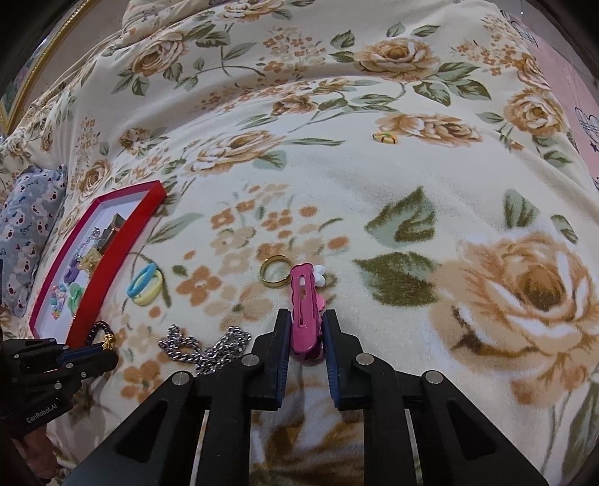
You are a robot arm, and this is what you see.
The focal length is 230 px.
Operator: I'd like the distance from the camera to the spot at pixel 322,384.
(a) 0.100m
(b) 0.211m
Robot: (a) 0.100m
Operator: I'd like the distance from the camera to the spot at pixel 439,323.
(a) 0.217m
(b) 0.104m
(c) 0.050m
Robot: (b) 0.104m
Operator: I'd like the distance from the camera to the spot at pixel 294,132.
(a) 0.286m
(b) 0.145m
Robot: (a) 0.286m
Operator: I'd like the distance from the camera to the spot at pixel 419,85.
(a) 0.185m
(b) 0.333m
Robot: (b) 0.333m
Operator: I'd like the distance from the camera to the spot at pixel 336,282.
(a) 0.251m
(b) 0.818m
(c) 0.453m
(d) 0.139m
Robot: (d) 0.139m
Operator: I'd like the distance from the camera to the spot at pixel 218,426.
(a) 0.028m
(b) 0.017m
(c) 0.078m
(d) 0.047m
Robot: (d) 0.047m
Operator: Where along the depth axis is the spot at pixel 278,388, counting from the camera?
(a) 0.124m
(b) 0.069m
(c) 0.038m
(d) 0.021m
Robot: (b) 0.069m
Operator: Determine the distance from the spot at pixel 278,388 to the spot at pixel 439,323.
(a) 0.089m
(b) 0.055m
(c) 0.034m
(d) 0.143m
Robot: (a) 0.089m
